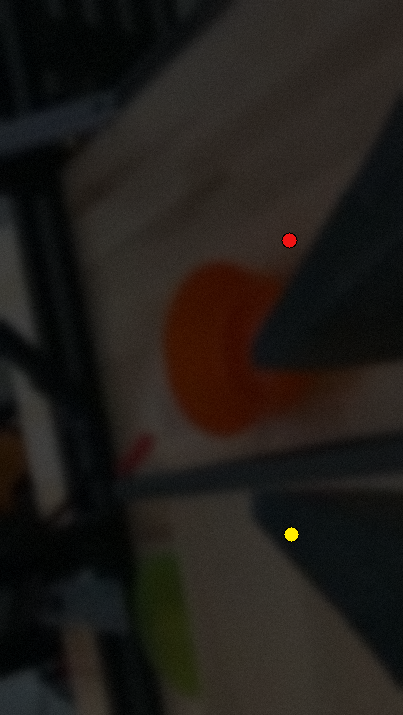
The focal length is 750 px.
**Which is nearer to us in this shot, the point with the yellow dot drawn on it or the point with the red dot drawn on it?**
the point with the yellow dot drawn on it

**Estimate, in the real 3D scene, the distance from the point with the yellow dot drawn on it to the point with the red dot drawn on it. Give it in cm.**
45.3 cm

